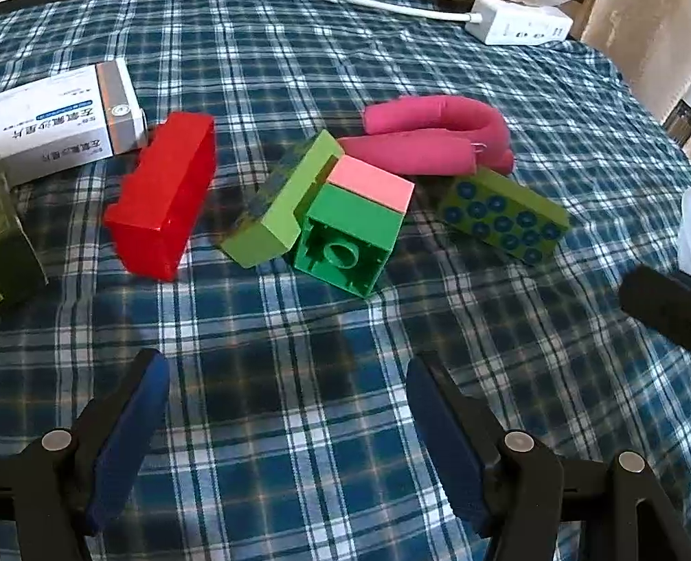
Prompt: Distance of the spot at pixel (417, 365) from the lens? I need it in mm. Return JSON.
Response: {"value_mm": 114}

Prompt: Please verify whether the lens is less than 1000mm from the spot at pixel (571, 64). Return JSON.
Response: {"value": true}

Prompt: The spot at pixel (362, 193) is how far from the camera? I need it in mm. Return JSON.
Response: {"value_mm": 152}

Prompt: Which is closer to where the photo was taken from, the spot at pixel (194, 21) or the spot at pixel (481, 222)? Return JSON.
Response: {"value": "spot at pixel (481, 222)"}

Prompt: Which of the two, the spot at pixel (371, 546) or the spot at pixel (559, 505), is further from the camera? Return JSON.
Response: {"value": "spot at pixel (371, 546)"}

Prompt: The spot at pixel (571, 64) from the spot at pixel (371, 546), distance? I need it in mm. Return JSON.
Response: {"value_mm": 517}

